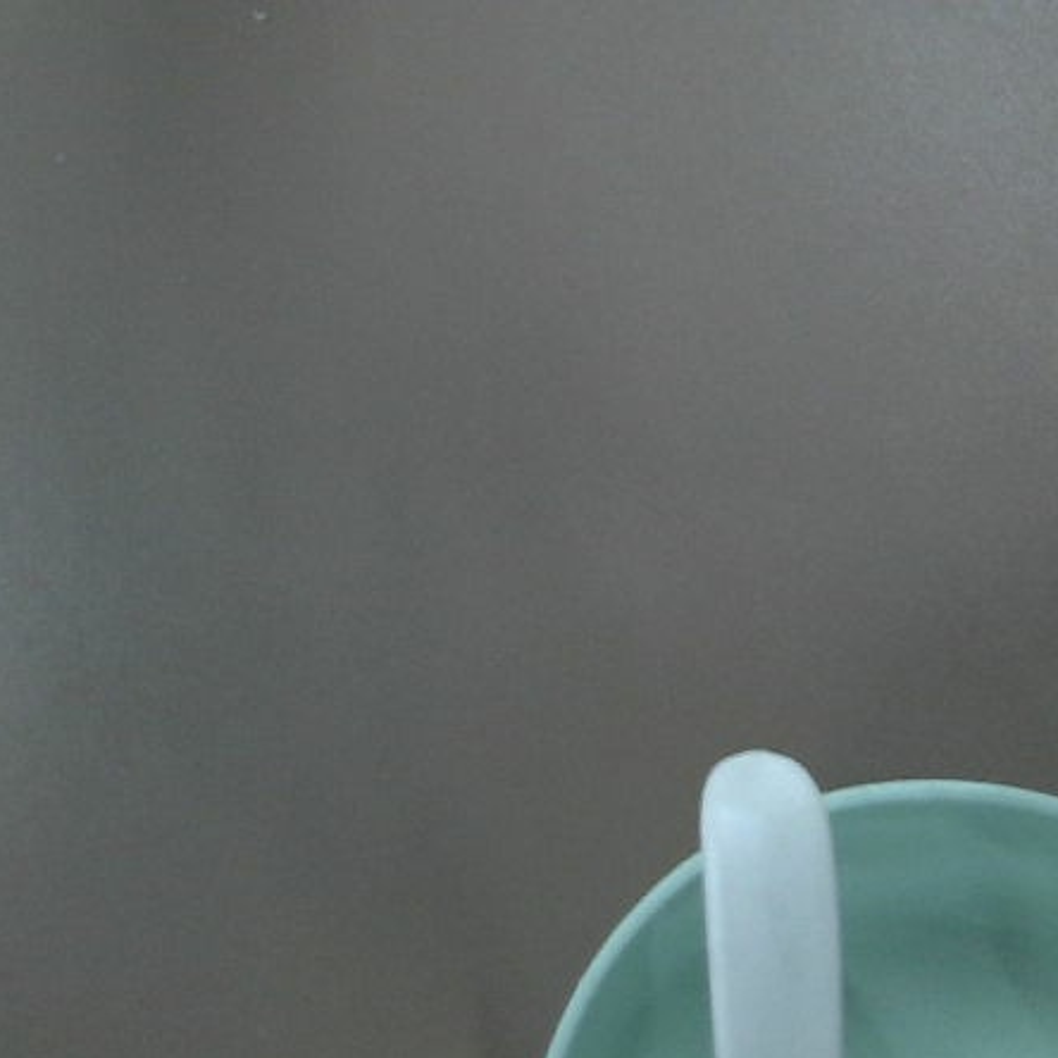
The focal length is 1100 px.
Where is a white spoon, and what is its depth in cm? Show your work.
Pixel: (768, 863)
Opposite edges: (709, 951), (837, 945)
Size in pixels = sqrt((837 - 709)^2 + (951 - 945)^2) = 128 px
Physical size ≈ 1.5 cm
Distance from the camera = focal length * physical size / size in pixels = 1100 * 1.5 / 128 = 12.9 cm
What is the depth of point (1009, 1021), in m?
0.210
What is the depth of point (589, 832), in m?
0.242
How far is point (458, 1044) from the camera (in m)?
0.242
